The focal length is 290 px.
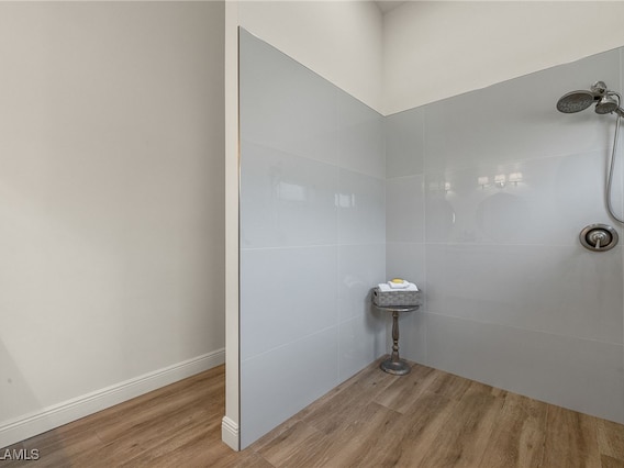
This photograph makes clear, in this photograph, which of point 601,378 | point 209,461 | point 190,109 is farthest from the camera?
point 190,109

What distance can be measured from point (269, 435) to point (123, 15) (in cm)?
248

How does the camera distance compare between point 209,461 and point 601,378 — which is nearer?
point 209,461

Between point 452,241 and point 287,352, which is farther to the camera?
point 452,241

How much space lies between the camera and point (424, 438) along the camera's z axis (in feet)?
4.66

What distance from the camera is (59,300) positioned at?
5.12ft

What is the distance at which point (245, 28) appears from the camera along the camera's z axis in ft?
4.47

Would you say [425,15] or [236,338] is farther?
[425,15]

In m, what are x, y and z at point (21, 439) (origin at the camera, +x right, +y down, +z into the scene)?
(-1.39, 0.98, 1.42)

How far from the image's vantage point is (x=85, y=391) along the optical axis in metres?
1.64

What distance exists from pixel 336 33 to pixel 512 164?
54.6 inches

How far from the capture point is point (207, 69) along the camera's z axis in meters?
2.20

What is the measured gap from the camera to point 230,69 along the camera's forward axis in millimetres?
1372

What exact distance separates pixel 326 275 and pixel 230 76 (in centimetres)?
117

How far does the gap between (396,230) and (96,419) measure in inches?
86.6

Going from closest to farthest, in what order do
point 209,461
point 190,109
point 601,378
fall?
point 209,461 < point 601,378 < point 190,109

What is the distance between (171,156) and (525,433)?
2580 millimetres

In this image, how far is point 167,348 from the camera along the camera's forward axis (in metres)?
1.99

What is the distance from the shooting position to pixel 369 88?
2.22 m

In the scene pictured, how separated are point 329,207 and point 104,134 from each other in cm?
136

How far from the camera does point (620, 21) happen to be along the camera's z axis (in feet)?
4.92

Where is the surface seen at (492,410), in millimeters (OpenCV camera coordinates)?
(1013, 987, 1637)

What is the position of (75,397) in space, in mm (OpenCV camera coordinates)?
(-1271, 877, 1599)
